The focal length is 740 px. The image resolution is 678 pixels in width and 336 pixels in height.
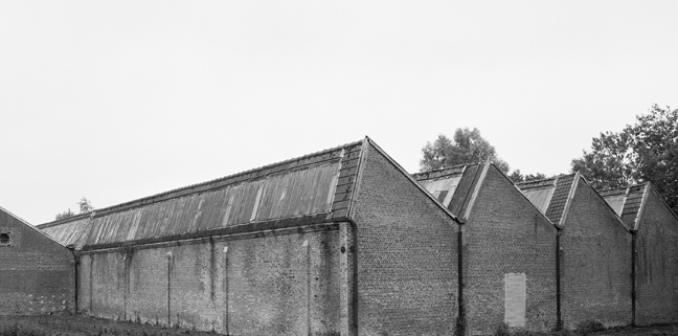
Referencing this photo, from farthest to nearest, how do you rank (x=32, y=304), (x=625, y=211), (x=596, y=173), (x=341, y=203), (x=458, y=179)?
(x=596, y=173) > (x=32, y=304) > (x=625, y=211) > (x=458, y=179) > (x=341, y=203)

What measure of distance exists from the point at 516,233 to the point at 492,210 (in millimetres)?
1644

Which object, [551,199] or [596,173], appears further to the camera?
[596,173]

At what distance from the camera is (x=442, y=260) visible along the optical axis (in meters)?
25.1

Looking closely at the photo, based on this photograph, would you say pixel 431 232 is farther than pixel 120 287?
No

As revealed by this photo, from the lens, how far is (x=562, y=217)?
99.1 feet

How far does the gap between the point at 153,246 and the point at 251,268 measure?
9.39 meters

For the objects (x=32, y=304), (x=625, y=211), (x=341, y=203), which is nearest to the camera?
(x=341, y=203)

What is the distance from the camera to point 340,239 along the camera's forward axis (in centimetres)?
2280

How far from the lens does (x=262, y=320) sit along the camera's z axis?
85.3 feet

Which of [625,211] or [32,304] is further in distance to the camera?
[32,304]

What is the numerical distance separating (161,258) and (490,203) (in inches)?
603

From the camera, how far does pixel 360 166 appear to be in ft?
76.4

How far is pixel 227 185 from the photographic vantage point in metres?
30.6

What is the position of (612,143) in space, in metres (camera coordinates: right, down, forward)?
(21.44, -1.89, 57.80)

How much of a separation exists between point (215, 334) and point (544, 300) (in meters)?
12.8

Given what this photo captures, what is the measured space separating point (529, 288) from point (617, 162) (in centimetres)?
3281

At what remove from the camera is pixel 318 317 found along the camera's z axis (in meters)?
23.2

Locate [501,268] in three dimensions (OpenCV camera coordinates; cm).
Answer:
(599, 370, 2717)

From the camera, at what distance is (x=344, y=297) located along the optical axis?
876 inches

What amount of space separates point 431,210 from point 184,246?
11831mm

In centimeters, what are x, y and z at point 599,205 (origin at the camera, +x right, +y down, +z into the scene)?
(1133, 164, 3210)

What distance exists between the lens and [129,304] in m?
37.1
